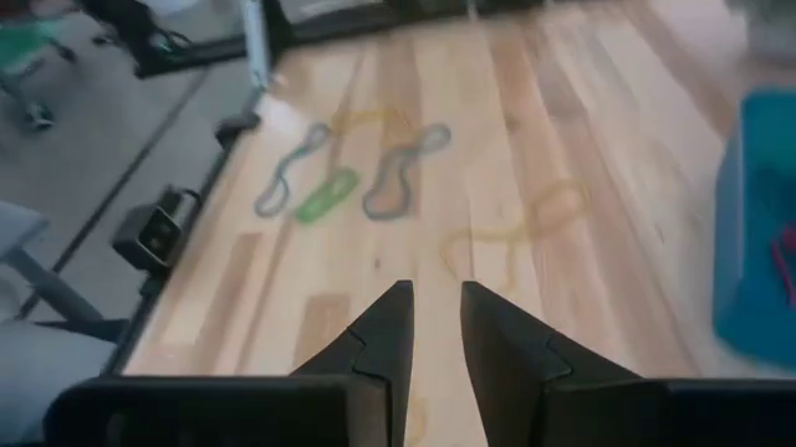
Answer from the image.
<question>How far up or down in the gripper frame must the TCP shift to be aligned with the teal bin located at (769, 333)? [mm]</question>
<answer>Go 74mm down.</answer>
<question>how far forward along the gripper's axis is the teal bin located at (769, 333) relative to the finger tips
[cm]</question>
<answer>8.6cm forward.</answer>
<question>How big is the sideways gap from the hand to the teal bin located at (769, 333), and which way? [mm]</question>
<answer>189mm to the right, roughly.</answer>
